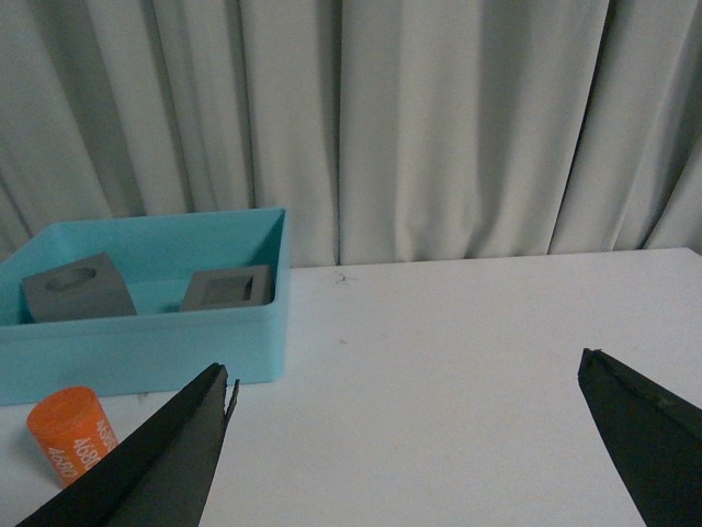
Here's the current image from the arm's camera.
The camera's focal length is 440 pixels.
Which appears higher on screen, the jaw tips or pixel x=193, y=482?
The jaw tips
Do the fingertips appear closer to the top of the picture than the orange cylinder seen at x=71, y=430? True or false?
True
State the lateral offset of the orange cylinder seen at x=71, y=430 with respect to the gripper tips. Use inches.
left: 8.6
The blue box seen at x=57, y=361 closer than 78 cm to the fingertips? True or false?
True
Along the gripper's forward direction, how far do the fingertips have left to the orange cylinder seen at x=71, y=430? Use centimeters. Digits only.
14.4
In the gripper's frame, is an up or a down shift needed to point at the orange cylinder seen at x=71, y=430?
down
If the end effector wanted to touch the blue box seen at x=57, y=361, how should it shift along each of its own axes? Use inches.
left: 11.6, down: 8.7 and forward: 9.6
